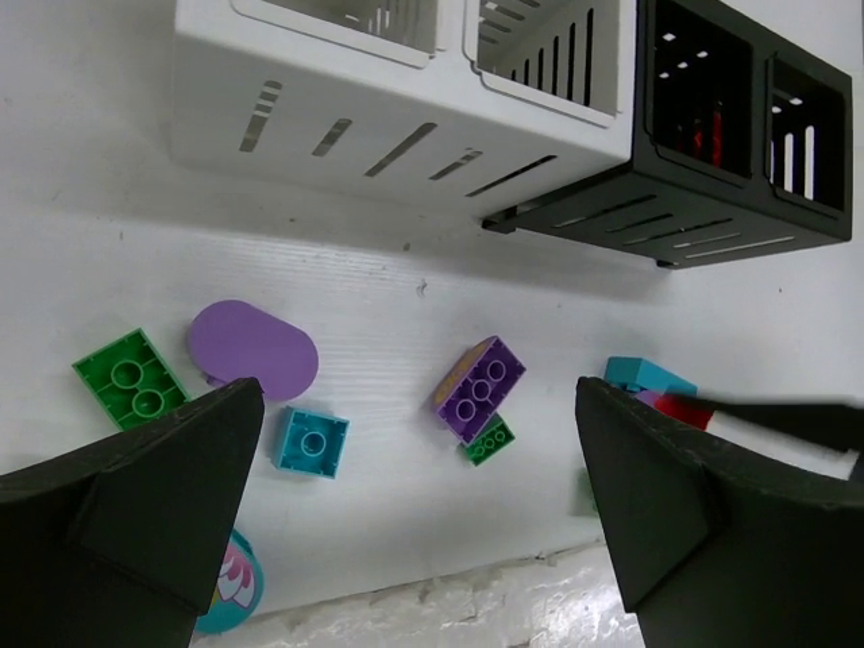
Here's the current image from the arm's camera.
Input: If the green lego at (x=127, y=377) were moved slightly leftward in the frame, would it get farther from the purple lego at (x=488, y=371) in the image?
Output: yes
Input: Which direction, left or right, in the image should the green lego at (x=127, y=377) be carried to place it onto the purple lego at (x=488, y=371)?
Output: right
